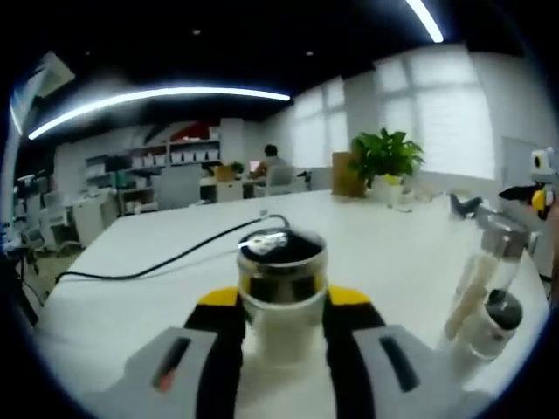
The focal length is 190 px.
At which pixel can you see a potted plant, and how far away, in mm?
[384,157], 749 mm

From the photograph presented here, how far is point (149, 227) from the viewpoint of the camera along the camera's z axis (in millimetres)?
494

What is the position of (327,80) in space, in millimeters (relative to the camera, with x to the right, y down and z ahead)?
(835, -2518, 2922)

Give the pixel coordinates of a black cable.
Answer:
[167, 262]

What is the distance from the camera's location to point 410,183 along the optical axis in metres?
1.053

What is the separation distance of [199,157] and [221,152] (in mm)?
637

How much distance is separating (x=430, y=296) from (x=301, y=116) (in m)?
4.278

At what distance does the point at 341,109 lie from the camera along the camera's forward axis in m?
2.820

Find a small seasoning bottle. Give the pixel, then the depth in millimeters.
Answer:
(281, 292), 79 millimeters

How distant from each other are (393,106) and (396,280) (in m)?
2.724

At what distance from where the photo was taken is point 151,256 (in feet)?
0.989

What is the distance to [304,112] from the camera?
3.716m

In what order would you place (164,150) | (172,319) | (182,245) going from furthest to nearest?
(164,150), (182,245), (172,319)

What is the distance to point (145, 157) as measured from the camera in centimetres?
355.4

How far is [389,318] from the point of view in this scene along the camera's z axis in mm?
153

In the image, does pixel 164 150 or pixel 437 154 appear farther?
pixel 164 150

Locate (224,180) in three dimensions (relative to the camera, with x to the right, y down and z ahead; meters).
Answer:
(-0.931, -0.417, 2.662)

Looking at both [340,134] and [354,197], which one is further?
[340,134]

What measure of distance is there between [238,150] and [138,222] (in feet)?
15.604

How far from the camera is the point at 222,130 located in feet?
15.252
